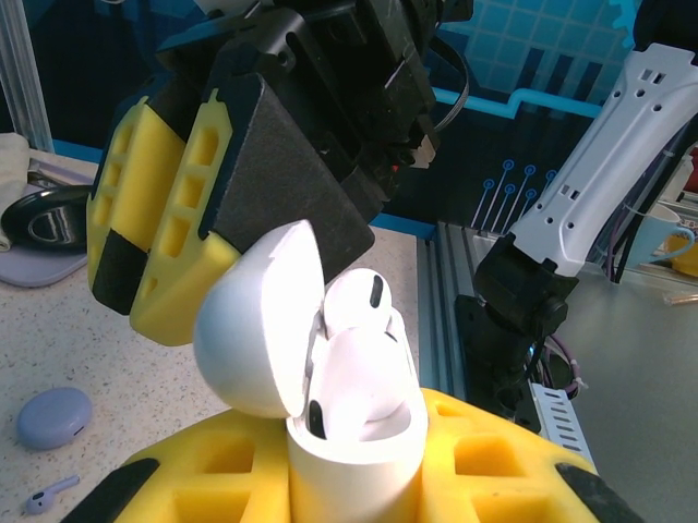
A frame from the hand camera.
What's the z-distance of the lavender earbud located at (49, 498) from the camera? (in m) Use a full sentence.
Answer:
In camera coordinates, the lavender earbud located at (49, 498) has a depth of 0.289 m.
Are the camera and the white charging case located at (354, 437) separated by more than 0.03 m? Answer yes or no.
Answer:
yes
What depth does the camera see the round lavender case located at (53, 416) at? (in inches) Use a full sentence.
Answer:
The camera sees the round lavender case located at (53, 416) at a depth of 12.7 in.
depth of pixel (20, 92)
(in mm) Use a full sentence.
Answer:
The depth of pixel (20, 92) is 690 mm.
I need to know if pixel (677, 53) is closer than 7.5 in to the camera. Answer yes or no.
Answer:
no
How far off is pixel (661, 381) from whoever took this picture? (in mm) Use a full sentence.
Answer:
Pixel (661, 381) has a depth from the camera of 520 mm.
